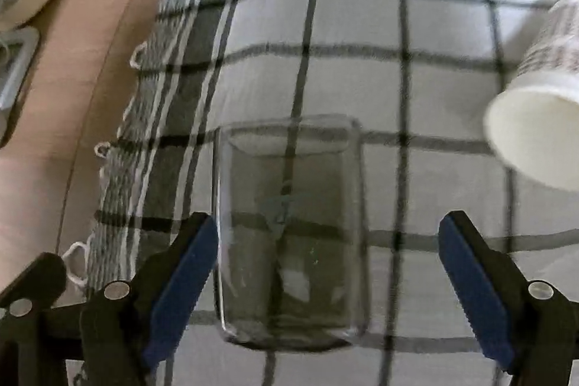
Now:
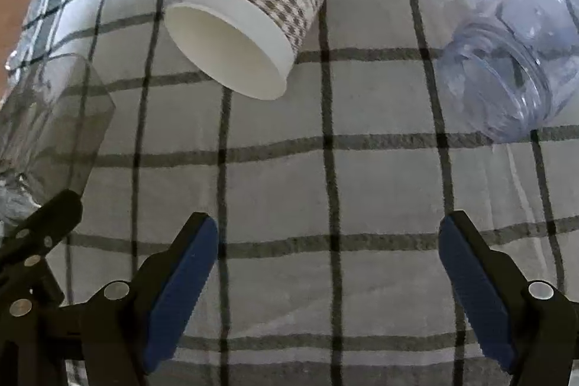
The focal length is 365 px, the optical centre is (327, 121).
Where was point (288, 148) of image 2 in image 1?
[571, 239]
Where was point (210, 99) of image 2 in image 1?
[492, 180]
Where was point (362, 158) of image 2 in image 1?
out of view
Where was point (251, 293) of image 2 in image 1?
hidden
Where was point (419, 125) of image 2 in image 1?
out of view
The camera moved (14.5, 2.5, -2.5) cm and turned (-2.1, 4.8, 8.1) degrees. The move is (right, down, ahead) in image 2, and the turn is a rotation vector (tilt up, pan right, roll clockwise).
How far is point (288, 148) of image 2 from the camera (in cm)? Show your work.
In image 1: (571, 239)
Lens distortion: too large to triangulate
Depth by eye ≈ 19.3 cm
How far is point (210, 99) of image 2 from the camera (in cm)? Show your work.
In image 1: (492, 180)
Lens distortion: too large to triangulate
Depth by eye ≈ 20.9 cm
